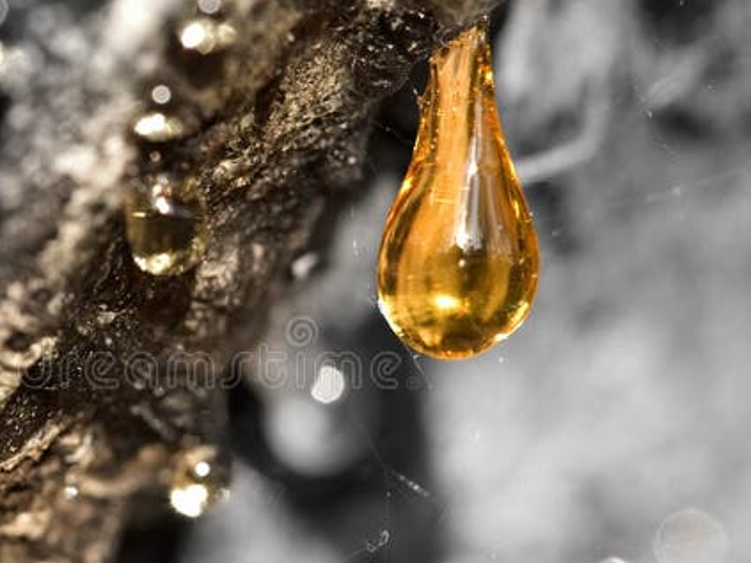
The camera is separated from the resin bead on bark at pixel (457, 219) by 87 mm.
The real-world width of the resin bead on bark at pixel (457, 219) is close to 7 mm.
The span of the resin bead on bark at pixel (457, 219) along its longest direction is 15 mm.
